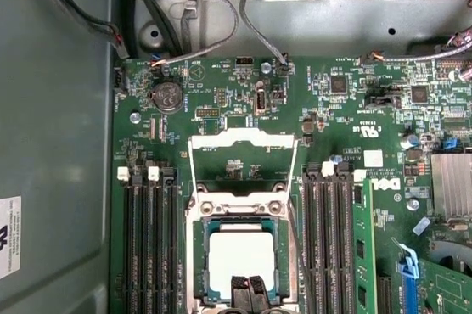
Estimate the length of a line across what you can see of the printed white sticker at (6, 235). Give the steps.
True span ~ 3.0 cm
Opposite edges: (6, 199), (6, 276)
Span in the image = 276 - 199 = 77 px
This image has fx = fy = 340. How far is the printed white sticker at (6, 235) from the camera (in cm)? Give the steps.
Distance = focal length * true span / span in the image = 340 * 3.0 / 77 = 13.2 cm
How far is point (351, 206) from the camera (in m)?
0.23
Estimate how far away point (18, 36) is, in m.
0.14
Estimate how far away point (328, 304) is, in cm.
22.5
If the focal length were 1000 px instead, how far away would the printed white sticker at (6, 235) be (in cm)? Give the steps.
Distance = focal length * true span / span in the image = 1000 * 3.0 / 77 = 39.0 cm
